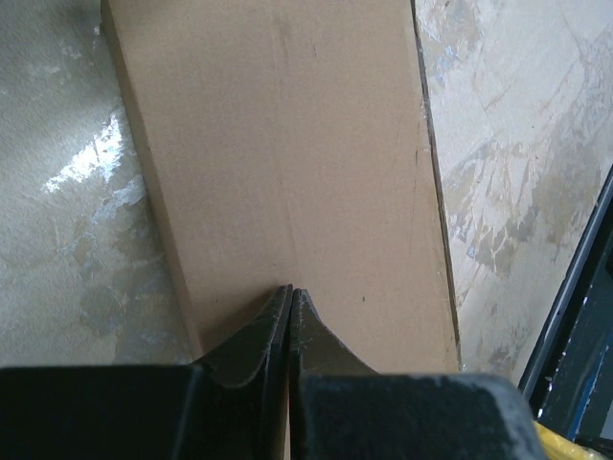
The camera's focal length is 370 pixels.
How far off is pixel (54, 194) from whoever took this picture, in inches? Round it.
5in.
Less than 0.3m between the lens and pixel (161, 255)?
Yes.
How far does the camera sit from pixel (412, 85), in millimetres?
183mm.
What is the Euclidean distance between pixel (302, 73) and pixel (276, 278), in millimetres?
86mm.
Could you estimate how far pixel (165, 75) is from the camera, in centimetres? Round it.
13cm.
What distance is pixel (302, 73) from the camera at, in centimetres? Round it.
16cm.
